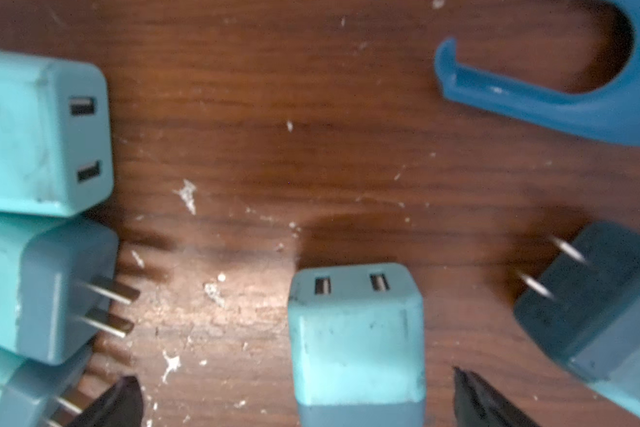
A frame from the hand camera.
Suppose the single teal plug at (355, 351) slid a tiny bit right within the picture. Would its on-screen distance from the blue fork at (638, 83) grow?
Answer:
no
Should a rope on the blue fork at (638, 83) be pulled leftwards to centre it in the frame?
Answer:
yes
